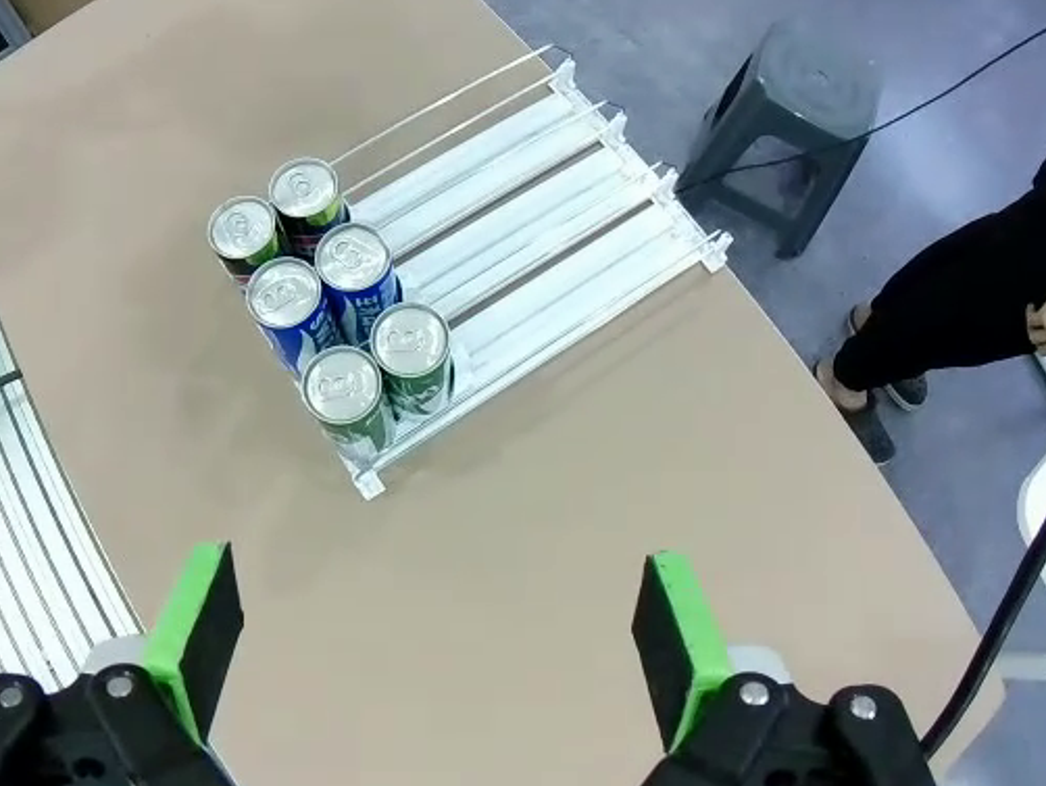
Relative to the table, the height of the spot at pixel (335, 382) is 0.14 m.
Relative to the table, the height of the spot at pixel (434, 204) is 0.00 m.
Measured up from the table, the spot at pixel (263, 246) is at 0.12 m.
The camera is 0.60 m above the table.
